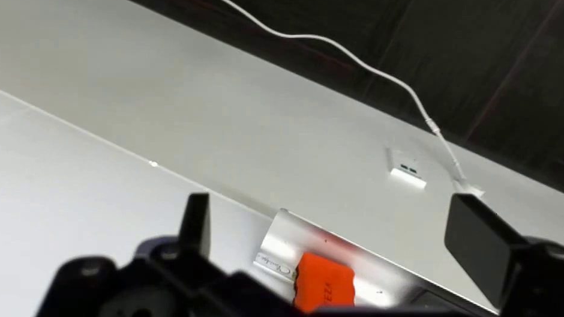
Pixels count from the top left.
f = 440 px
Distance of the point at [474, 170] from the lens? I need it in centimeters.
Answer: 118.8 cm from the camera.
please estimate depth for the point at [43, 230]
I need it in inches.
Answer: I'd estimate 15.9 in.
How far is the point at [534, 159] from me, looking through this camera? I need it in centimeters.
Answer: Maybe 131.7 cm.
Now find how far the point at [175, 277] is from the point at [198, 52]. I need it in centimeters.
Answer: They're about 108.8 cm apart.
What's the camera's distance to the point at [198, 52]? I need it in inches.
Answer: About 44.5 in.
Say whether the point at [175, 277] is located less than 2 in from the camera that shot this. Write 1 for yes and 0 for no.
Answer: 0
